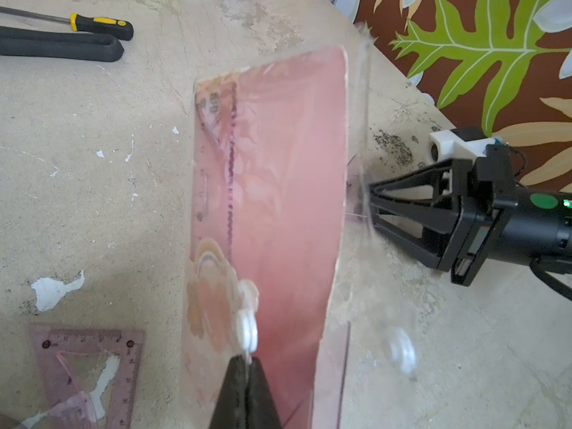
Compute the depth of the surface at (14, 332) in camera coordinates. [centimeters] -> 14.5
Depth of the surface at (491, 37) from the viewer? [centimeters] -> 47.6
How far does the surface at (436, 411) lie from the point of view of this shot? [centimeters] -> 23.3
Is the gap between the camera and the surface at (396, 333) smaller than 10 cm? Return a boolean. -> False
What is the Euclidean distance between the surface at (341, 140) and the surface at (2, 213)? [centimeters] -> 22.8
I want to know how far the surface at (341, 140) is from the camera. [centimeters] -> 9.9
